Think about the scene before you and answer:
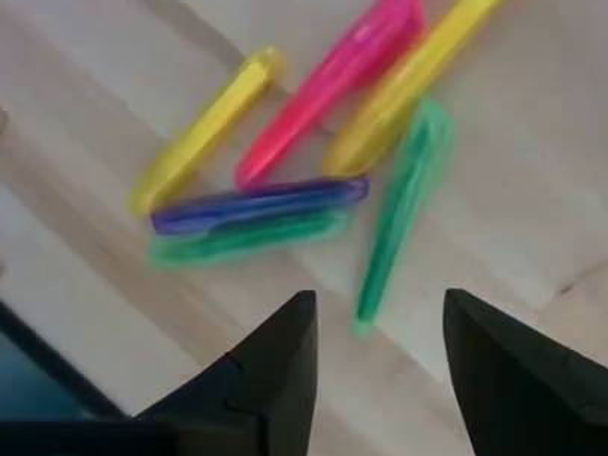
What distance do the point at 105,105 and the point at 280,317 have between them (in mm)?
143

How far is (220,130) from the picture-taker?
6.92 inches

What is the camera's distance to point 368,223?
0.559 ft

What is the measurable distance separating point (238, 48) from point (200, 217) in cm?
6.1

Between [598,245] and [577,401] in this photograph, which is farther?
[598,245]

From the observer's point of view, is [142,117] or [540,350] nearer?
[540,350]

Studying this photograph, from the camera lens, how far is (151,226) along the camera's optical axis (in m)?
0.209

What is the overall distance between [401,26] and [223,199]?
0.282 feet

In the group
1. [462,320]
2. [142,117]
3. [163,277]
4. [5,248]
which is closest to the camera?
[462,320]

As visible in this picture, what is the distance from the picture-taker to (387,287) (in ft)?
0.575

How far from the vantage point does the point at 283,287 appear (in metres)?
0.193

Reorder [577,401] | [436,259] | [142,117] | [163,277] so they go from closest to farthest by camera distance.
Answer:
[577,401] < [436,259] < [142,117] < [163,277]

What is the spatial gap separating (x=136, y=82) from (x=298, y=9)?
7.1 centimetres

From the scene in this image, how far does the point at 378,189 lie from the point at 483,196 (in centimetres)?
3.4

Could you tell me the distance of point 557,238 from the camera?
0.147 meters

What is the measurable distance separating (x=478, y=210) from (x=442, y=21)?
58 mm

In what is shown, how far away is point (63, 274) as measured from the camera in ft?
0.785

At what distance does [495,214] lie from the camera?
0.500 feet

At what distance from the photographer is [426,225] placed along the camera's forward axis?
162 millimetres

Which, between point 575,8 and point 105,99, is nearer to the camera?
point 575,8

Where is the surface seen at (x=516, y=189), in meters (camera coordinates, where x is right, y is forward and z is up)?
(0.066, 0.147, 0.012)

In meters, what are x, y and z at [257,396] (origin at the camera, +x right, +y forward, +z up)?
(-0.006, 0.064, -0.022)

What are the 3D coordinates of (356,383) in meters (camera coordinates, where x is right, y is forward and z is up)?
(0.021, 0.195, -0.062)
